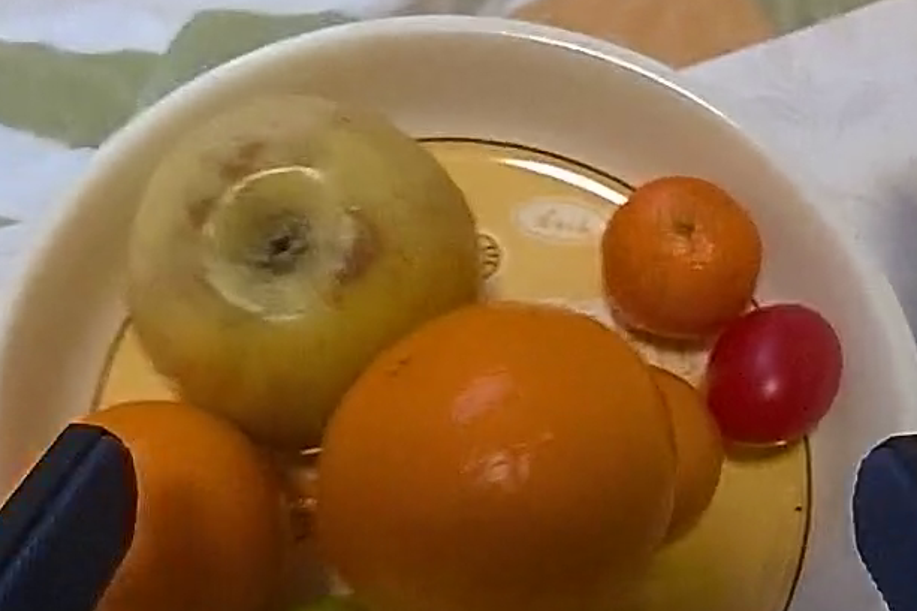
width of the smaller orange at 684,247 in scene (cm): 4
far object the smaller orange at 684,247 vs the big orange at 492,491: smaller orange
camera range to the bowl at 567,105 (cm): 23
